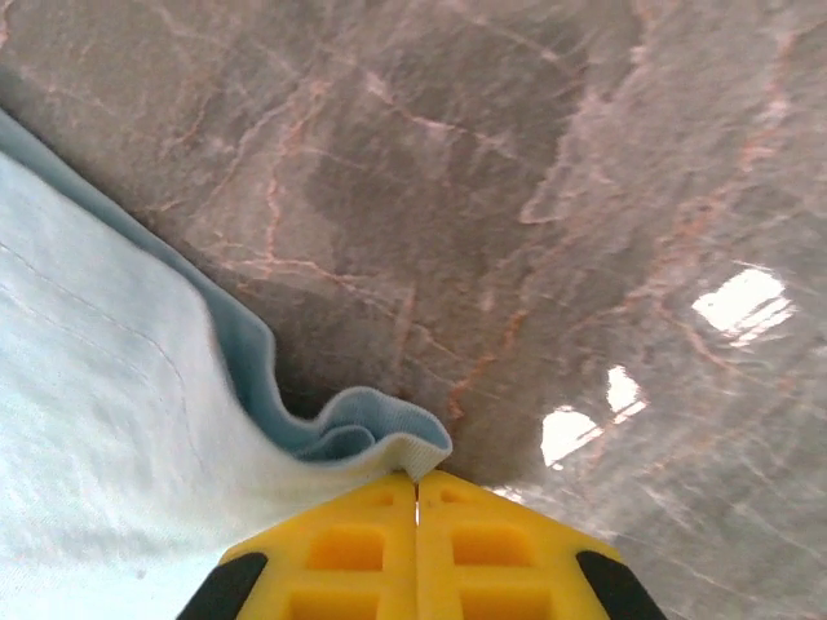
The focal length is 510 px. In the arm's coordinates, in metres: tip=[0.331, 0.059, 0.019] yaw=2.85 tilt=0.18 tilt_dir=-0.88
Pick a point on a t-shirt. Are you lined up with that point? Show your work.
T-shirt: at (116, 413)
Where the gripper would land: (423, 485)
Error right in the image ≈ -0.059 m
Error up in the image ≈ 0.013 m
Image right, in the arm's axes = (cos(yaw), sin(yaw)) = (cos(2.85), sin(2.85)) = (-0.958, 0.287)
Image up, in the arm's axes = (-sin(yaw), cos(yaw)) = (-0.287, -0.958)
Move = error right × image right + error up × image up = -0.059 × (-0.958, 0.287) + 0.013 × (-0.287, -0.958) = (0.053, -0.029) m
New position = tip + move = (0.331, 0.059) + (0.053, -0.029) = (0.384, 0.030) m
Length of the move = √(0.053² + (-0.029)²) = 0.060 m
Lined up (within 0.02 m)? 0.060 ≥ 0.02, so no
